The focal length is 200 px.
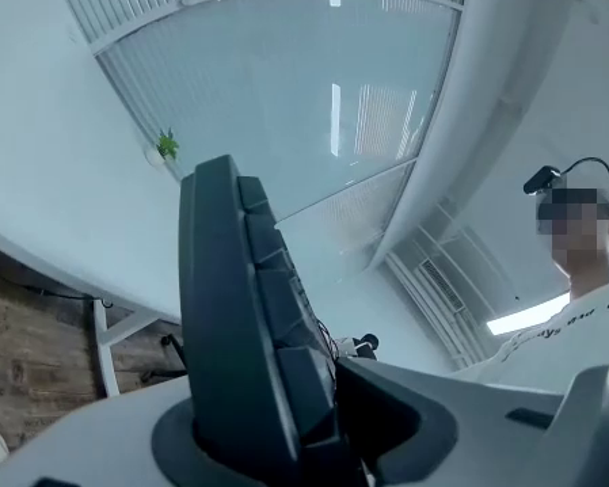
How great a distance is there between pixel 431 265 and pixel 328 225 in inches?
89.77

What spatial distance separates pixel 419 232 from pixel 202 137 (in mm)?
3174

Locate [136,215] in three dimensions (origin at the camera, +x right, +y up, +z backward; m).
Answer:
(-0.352, 0.066, -0.356)

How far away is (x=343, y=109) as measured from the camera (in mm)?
840

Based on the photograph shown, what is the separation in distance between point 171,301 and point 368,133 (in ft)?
3.759

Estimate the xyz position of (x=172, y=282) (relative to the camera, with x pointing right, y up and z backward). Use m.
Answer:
(-0.281, -0.081, -0.385)

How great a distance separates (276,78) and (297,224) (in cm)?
90.4

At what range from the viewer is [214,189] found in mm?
89

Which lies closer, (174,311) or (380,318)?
(174,311)

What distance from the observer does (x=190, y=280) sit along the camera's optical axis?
69 millimetres

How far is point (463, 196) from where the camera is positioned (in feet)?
6.882

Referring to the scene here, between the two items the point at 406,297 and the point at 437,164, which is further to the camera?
the point at 406,297

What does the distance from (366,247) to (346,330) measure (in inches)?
55.09

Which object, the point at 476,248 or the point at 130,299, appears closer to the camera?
the point at 130,299

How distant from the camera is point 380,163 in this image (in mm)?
1272

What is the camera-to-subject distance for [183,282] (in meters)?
0.070

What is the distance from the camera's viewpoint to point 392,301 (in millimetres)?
3151

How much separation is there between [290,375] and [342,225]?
1.694m

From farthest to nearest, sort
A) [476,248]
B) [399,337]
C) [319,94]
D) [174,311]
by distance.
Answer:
[399,337], [476,248], [319,94], [174,311]

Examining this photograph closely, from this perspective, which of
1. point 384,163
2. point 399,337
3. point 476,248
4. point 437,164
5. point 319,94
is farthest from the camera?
point 399,337

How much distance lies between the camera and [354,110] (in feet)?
2.850

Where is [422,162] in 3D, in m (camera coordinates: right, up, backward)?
(0.913, 0.642, -1.430)

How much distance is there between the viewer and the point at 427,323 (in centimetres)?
296.8
